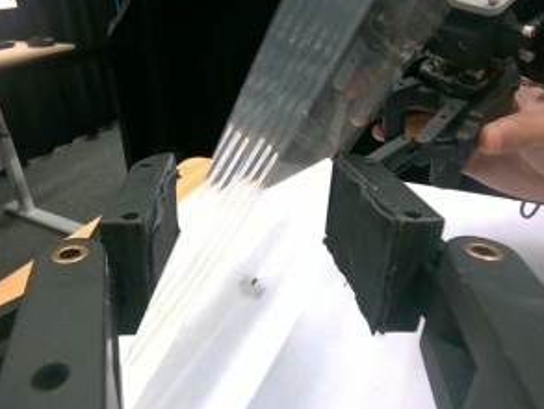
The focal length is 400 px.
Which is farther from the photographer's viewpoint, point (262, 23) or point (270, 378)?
point (262, 23)

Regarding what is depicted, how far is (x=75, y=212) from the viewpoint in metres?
1.779

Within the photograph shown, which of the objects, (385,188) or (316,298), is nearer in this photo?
(385,188)

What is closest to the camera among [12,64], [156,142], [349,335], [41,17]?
[349,335]

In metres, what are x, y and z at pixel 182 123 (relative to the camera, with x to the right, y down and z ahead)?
(-0.351, -0.317, 1.551)

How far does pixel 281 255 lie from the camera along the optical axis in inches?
17.16

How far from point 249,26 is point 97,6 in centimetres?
168.0

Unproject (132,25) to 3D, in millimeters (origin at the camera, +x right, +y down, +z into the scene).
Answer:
(-486, -626, 1354)

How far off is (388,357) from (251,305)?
12.1 centimetres

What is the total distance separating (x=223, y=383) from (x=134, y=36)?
136.9cm

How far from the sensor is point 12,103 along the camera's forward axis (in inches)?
80.03

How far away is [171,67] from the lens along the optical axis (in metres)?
1.459

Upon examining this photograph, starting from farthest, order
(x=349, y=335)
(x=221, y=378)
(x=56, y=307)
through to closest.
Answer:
(x=349, y=335) → (x=221, y=378) → (x=56, y=307)

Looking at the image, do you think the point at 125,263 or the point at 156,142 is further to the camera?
the point at 156,142

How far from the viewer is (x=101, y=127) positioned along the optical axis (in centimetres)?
265.2

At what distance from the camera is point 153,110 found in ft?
4.843

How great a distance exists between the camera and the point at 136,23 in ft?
4.413

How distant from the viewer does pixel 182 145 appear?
63.02 inches

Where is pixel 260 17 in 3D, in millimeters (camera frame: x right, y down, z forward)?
(-37, -583, 1257)

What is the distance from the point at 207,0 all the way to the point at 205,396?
4.280 feet

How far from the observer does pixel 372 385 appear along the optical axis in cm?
30.2

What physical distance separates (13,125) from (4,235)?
0.793 meters

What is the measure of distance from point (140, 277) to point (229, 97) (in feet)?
4.620
